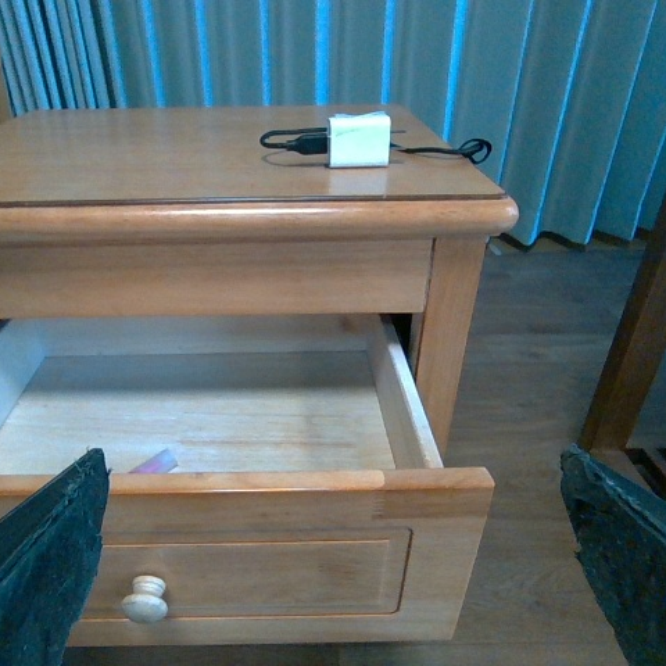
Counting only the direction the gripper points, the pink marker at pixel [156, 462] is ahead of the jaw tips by 24.2 centimeters.
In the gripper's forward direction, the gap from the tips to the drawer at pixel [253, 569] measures 12.5 centimeters.
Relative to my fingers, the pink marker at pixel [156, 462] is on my left.
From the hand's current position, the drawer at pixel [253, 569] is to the left.
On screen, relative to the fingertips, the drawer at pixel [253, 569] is lower.
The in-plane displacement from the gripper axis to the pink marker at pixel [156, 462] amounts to 10.4 centimeters to the left and 22.3 centimeters down.
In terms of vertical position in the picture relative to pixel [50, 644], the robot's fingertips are further up.
